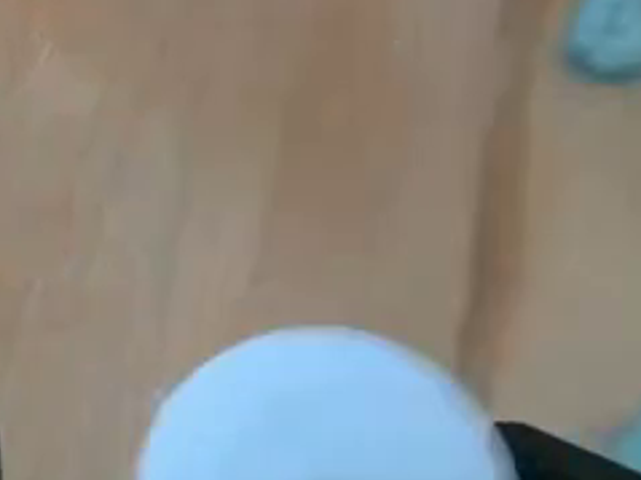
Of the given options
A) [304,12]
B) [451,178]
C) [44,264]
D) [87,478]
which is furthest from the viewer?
[304,12]

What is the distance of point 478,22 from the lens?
0.239 meters

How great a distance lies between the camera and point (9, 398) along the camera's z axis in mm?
175

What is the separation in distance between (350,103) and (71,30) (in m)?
0.076

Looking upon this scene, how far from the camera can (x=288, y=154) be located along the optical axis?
21.3 cm

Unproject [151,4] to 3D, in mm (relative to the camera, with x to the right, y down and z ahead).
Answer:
(-46, -63, 235)

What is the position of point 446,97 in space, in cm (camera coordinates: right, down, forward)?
(2.9, -3.4, 22.6)

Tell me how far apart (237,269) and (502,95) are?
0.265 ft

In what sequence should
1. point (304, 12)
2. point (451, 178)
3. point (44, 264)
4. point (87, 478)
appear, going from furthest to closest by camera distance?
point (304, 12)
point (451, 178)
point (44, 264)
point (87, 478)

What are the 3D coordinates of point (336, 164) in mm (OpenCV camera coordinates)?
(3, -17, 213)

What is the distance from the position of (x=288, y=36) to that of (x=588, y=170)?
80 mm

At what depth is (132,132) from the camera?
0.699 feet

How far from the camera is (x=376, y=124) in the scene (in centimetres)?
22.0

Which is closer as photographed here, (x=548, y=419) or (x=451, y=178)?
(x=548, y=419)

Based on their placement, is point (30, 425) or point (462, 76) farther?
point (462, 76)

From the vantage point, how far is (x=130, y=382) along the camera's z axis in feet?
0.589

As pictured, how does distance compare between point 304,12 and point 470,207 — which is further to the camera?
point 304,12

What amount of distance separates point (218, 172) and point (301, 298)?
0.126 feet

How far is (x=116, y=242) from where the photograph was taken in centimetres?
19.6

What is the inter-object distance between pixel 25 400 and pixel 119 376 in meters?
0.021

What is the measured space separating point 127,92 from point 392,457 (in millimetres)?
152

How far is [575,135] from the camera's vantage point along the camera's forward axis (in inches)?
8.77

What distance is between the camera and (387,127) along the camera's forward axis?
8.64 inches
